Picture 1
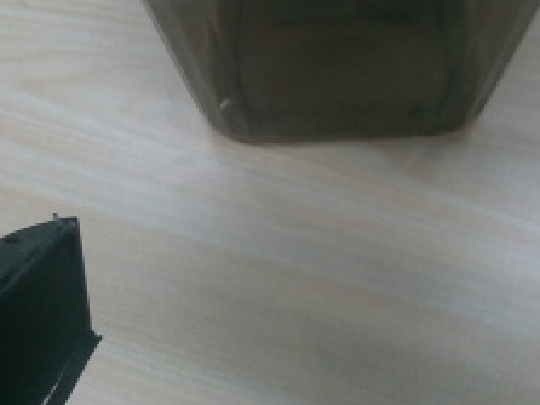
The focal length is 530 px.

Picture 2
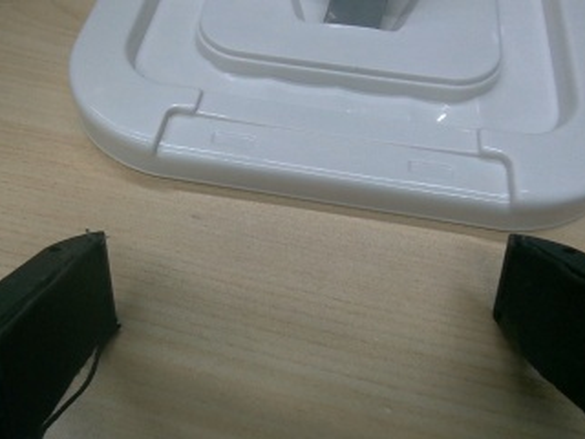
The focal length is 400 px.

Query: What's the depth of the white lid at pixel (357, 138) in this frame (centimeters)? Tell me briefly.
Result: 11 cm.
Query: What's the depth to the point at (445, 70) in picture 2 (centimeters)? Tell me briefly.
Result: The camera is 12 cm from the point at (445, 70) in picture 2.
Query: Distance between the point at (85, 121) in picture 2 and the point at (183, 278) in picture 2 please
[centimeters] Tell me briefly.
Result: It comes to 5 cm.
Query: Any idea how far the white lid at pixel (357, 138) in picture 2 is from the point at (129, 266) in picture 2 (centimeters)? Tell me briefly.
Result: Estimated: 7 cm.
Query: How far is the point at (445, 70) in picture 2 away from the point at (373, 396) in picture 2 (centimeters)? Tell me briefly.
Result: Around 9 cm, point to point.
